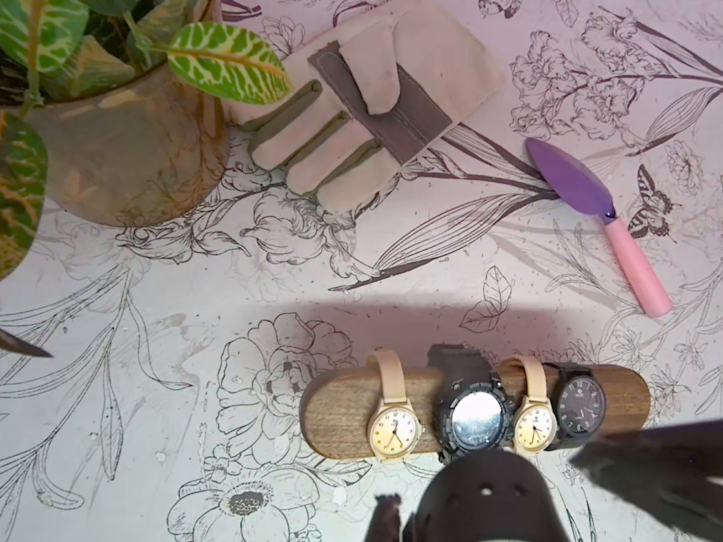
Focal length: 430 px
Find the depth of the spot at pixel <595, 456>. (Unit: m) approx. 0.089 m
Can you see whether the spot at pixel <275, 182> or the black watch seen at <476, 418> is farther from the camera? the spot at pixel <275, 182>
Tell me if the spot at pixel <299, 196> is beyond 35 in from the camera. no
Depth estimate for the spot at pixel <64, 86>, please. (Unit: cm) approx. 19.4 cm
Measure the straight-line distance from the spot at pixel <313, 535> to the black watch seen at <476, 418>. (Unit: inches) approx. 6.1 in
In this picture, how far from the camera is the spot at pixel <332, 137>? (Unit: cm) approx. 38.3 cm
